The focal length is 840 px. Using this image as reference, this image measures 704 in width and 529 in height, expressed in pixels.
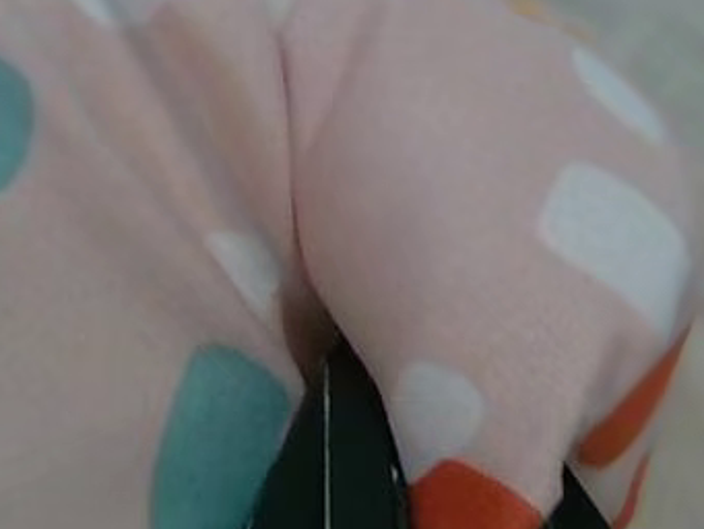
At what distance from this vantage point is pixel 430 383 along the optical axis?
0.257 ft

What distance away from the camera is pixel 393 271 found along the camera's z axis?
88 mm

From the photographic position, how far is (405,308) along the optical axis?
8.5cm

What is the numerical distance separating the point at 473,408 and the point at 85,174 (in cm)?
5.0

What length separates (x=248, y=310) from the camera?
0.317 feet

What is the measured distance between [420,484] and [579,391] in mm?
16

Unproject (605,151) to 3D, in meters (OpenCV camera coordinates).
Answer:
(0.029, -0.013, 0.098)

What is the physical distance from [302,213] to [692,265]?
0.148ft

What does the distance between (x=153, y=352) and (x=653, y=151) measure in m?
0.06

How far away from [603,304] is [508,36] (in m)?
0.04

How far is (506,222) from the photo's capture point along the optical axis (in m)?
0.09

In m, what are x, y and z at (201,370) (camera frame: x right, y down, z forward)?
(-0.016, 0.011, 0.088)

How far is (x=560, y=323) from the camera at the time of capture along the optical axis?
0.260ft

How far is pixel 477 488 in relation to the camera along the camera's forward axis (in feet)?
0.23

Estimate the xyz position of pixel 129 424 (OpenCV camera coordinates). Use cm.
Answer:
(-2.2, 1.5, 8.1)

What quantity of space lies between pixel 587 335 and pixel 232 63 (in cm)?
5.7

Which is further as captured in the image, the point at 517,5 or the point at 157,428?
the point at 517,5

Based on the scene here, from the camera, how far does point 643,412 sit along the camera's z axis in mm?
93

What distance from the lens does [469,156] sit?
94 millimetres
